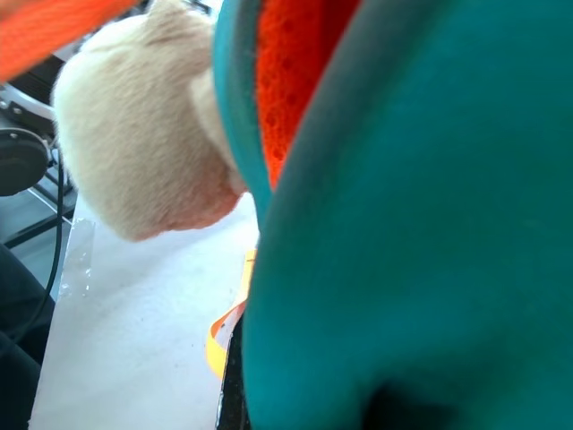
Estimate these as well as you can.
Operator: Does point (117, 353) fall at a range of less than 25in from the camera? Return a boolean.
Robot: True
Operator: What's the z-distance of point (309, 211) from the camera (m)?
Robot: 0.050m, roughly.
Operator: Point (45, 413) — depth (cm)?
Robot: It's roughly 25.8cm from the lens.
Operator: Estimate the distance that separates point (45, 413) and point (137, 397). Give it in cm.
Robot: About 7.2cm, straight-line.
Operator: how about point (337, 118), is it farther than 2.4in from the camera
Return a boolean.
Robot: False
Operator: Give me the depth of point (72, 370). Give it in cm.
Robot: 28.0cm, roughly.
